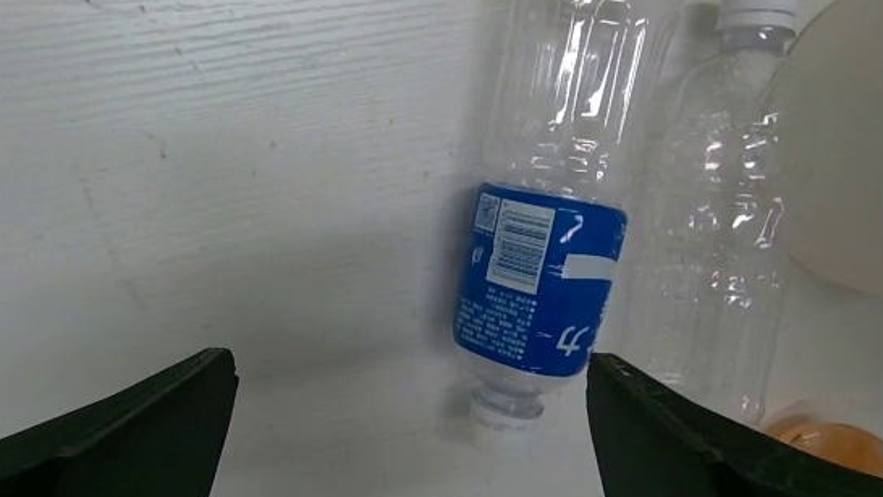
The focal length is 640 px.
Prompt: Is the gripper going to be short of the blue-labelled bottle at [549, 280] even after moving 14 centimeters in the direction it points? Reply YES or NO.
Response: NO.

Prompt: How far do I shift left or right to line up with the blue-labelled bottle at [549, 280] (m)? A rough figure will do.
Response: Measured sideways from the fingers, the position of the blue-labelled bottle at [549, 280] is 0.05 meters to the right.

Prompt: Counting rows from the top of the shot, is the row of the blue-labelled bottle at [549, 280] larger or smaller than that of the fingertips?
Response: The row number is smaller for the blue-labelled bottle at [549, 280].

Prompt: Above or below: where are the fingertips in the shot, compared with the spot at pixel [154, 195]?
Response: The fingertips appear below the spot at pixel [154, 195] in the shot.

